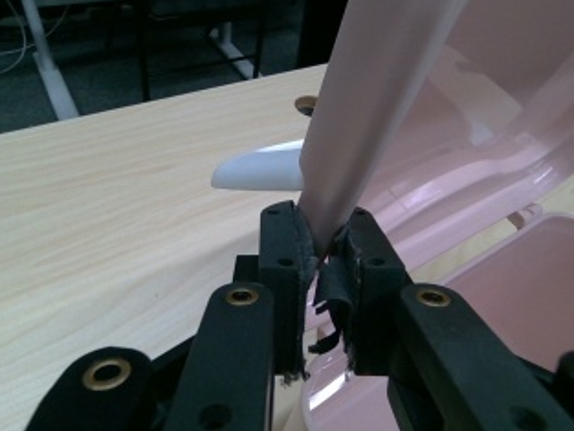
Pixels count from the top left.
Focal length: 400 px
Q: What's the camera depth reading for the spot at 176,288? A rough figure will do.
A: About 31 cm.
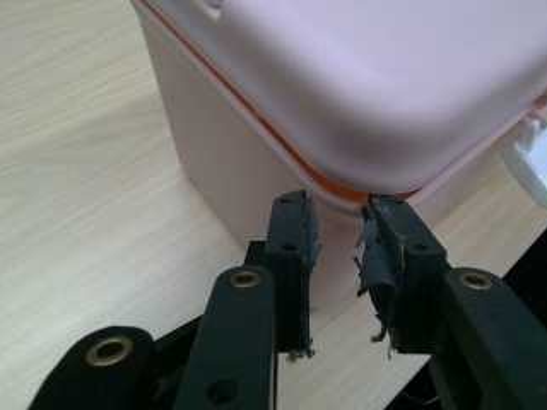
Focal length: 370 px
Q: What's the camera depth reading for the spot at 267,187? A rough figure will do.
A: About 15 cm.
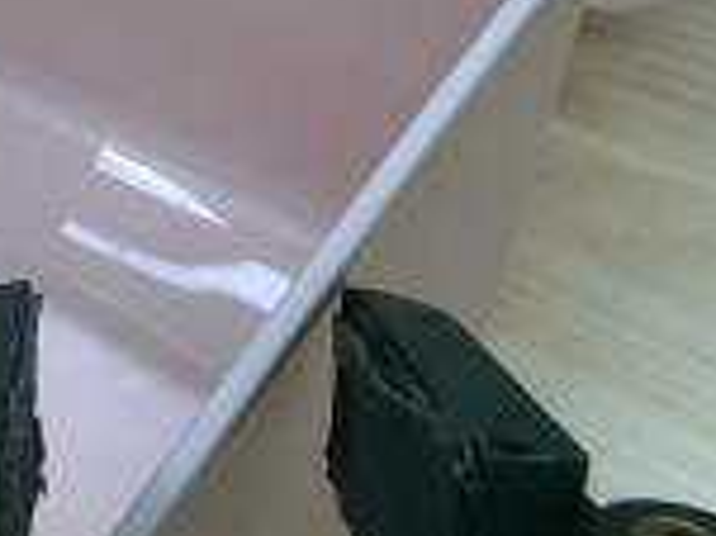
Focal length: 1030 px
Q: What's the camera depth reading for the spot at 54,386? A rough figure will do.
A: About 23 cm.
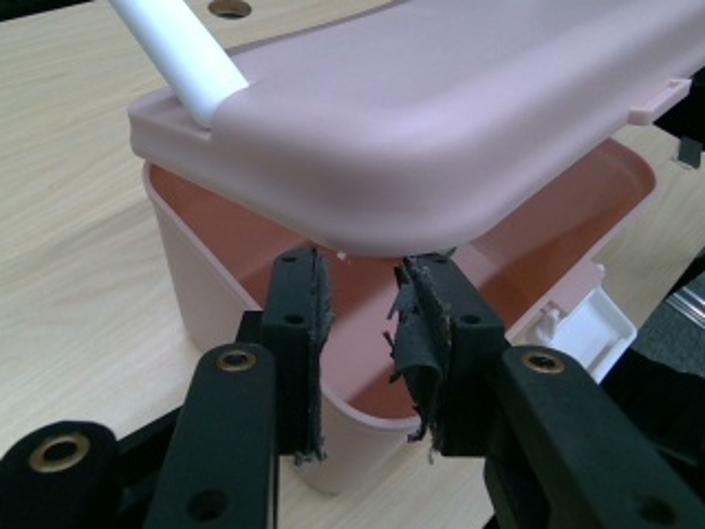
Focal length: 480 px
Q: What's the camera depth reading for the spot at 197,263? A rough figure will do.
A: About 19 cm.
